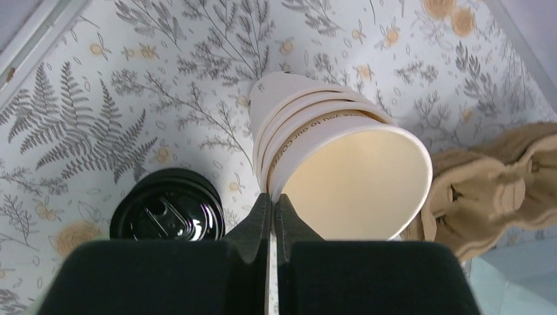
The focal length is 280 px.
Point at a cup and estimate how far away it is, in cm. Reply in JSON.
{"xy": [351, 170], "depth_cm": 18.9}
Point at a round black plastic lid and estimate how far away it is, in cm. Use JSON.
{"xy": [171, 208], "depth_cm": 24.2}
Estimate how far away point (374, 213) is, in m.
0.175
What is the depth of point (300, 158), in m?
0.123
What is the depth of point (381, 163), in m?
0.172
